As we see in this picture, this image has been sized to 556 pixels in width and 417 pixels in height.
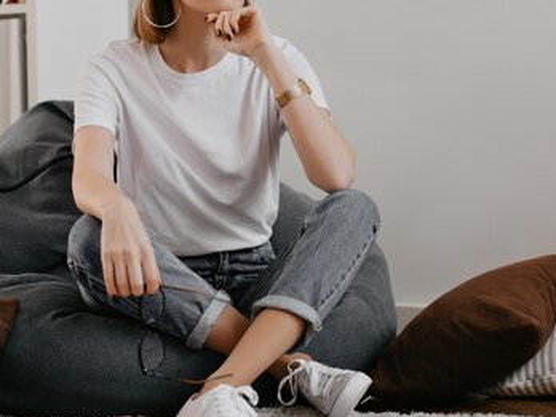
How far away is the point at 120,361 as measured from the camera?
79.5 inches

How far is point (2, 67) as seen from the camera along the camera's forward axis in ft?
9.98

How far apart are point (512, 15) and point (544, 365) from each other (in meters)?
1.05

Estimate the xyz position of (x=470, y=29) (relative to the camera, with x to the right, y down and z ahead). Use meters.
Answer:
(0.50, -0.47, 2.97)

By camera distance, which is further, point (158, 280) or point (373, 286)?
point (373, 286)

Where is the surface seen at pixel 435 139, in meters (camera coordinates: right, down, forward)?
(0.42, -0.18, 3.03)

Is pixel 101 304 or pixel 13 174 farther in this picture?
pixel 13 174

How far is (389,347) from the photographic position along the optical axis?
7.34 feet

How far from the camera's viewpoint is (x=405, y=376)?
2.14 m

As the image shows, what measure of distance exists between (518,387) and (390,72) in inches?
43.2

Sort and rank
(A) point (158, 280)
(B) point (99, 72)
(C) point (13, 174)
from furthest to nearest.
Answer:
(C) point (13, 174)
(B) point (99, 72)
(A) point (158, 280)

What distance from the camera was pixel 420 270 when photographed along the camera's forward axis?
3077mm

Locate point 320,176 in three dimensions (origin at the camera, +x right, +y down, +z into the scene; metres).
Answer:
(0.08, -0.06, 2.11)

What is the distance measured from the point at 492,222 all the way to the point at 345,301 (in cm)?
87

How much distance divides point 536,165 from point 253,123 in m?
1.04

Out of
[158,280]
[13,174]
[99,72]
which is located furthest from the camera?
[13,174]

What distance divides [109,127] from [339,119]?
113 centimetres

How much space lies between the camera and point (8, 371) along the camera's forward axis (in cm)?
204

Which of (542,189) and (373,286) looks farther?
(542,189)

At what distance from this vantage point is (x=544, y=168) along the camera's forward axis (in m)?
2.94

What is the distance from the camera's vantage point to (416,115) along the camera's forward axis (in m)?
3.05

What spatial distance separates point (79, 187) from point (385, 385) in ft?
2.19

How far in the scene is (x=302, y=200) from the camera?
105 inches
